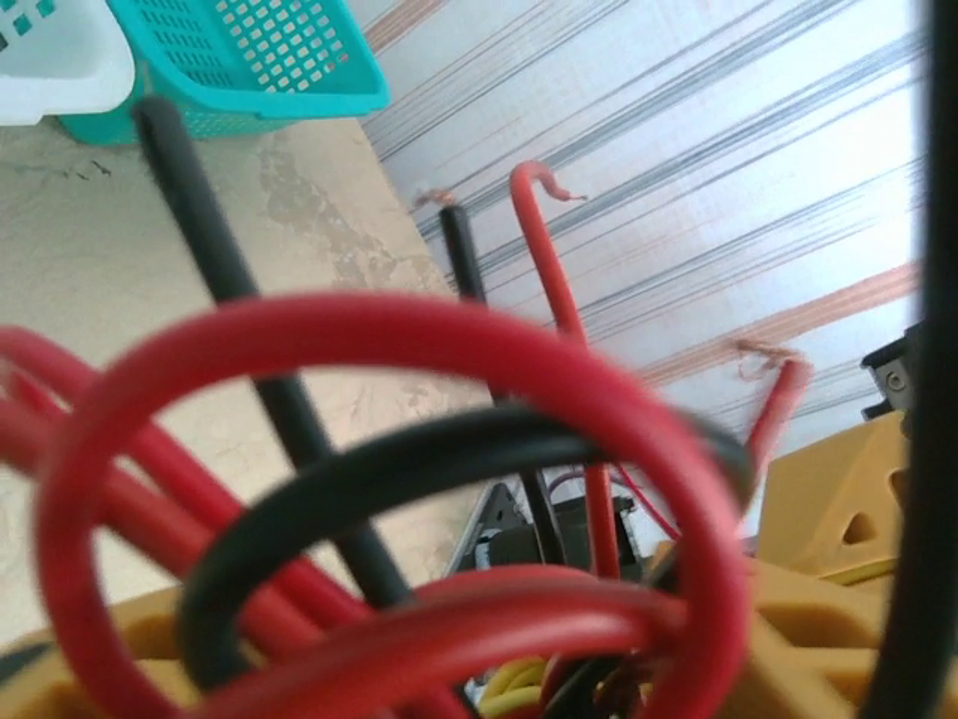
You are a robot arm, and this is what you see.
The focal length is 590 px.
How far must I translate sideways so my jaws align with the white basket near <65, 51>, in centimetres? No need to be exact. Close to 17 centimetres left.
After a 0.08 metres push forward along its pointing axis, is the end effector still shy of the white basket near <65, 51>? Yes.
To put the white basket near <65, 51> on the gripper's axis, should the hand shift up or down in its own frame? It's up in the gripper's frame.
